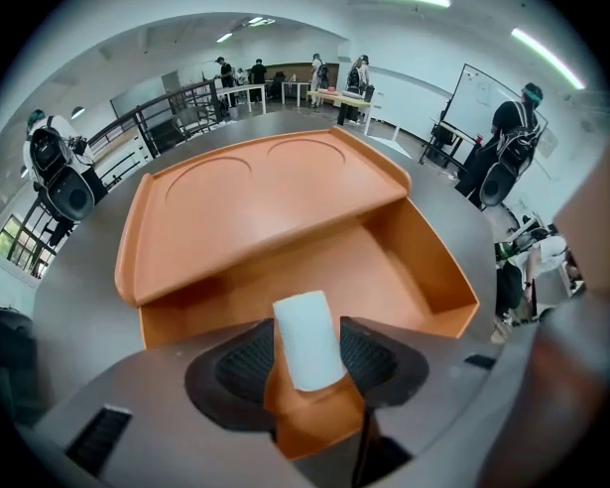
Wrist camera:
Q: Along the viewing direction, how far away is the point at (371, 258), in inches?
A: 6.7 inches
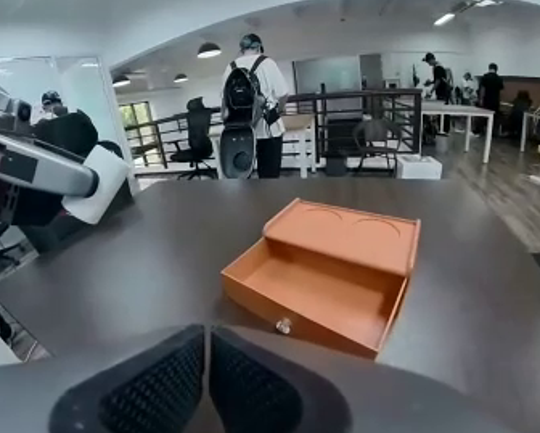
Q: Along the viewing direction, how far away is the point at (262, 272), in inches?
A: 17.9 inches
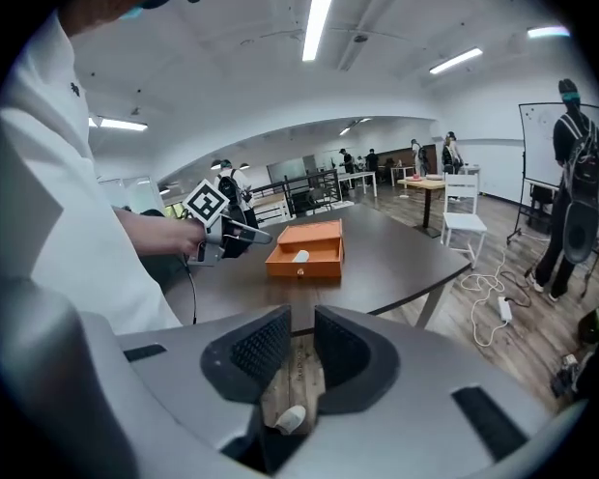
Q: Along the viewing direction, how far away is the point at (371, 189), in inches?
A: 188.8 inches
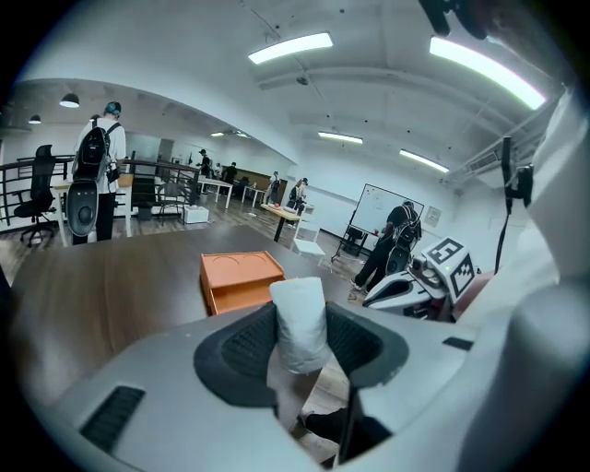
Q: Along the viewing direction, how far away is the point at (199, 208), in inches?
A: 94.6 inches
